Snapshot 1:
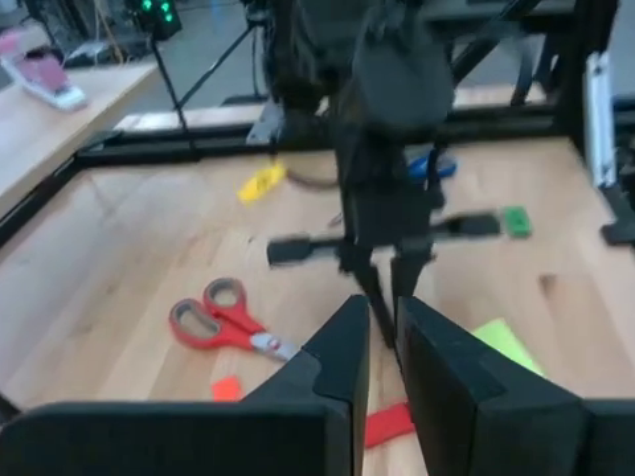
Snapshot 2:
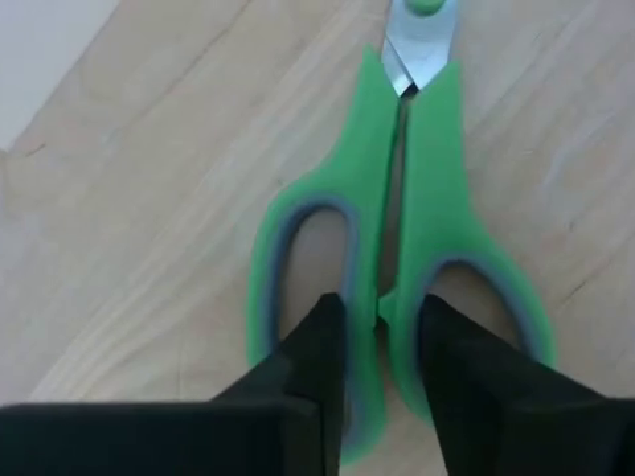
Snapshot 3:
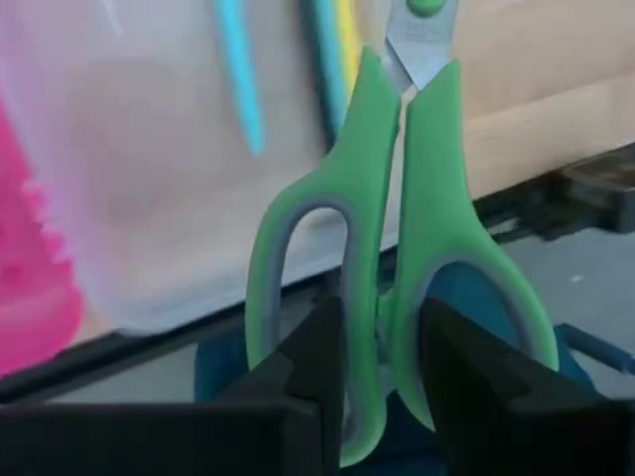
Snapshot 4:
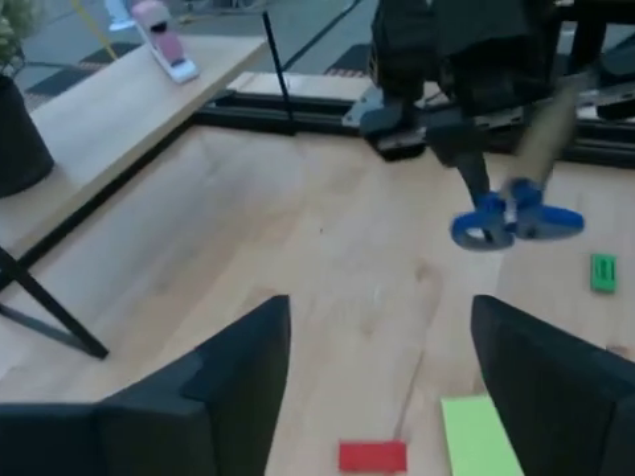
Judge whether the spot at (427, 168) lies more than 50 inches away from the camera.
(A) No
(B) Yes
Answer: (A)
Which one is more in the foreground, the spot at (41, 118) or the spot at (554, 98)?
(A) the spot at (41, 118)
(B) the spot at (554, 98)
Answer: (B)
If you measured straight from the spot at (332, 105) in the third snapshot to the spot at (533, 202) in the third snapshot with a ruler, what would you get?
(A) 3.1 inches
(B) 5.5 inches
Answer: (B)
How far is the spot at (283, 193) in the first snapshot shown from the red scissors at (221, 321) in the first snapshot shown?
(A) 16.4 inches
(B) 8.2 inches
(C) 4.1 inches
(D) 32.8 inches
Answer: (B)
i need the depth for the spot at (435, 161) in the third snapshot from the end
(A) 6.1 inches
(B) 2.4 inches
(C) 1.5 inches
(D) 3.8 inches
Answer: (D)
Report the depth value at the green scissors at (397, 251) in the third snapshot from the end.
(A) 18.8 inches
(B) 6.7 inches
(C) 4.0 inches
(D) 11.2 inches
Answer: (C)
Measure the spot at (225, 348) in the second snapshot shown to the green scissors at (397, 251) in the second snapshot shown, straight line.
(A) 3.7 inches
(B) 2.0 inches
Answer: (B)
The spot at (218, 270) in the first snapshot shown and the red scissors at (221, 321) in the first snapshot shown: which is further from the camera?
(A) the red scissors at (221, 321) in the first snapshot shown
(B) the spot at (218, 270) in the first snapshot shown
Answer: (B)
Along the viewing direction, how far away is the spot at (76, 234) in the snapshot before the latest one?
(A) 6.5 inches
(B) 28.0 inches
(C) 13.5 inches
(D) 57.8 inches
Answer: (A)
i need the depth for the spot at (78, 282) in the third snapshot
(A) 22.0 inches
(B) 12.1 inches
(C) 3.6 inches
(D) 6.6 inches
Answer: (D)
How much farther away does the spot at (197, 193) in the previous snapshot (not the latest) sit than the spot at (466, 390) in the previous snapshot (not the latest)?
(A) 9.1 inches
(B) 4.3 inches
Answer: (B)
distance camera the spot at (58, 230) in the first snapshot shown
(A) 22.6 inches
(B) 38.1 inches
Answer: (A)
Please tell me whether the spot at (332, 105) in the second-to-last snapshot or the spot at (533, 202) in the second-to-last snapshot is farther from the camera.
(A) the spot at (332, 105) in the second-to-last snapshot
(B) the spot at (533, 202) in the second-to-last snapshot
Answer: (B)
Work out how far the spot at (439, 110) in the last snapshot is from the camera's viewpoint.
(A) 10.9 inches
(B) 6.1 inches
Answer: (A)
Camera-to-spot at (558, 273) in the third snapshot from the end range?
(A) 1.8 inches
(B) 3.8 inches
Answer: (B)
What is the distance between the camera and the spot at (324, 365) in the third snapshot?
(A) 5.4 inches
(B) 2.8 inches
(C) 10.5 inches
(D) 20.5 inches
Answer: (B)
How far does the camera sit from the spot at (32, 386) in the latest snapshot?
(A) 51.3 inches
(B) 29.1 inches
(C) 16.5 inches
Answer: (C)
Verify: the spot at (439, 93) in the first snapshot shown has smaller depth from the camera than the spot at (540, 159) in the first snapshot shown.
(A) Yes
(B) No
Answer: (A)
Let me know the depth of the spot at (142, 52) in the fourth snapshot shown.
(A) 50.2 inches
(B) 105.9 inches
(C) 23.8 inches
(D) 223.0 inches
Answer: (C)
